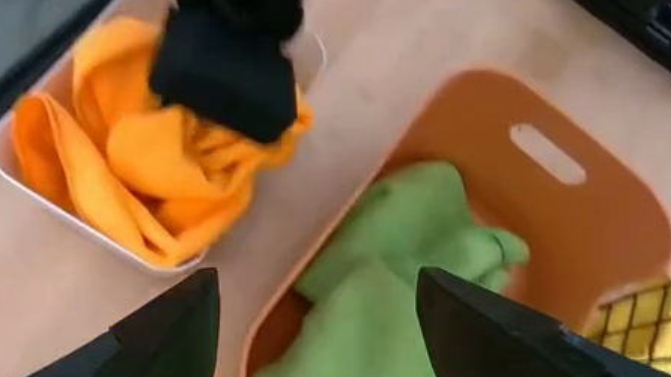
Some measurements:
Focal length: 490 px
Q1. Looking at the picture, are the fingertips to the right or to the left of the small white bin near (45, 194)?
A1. Right

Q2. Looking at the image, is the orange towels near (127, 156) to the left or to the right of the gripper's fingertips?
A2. Left

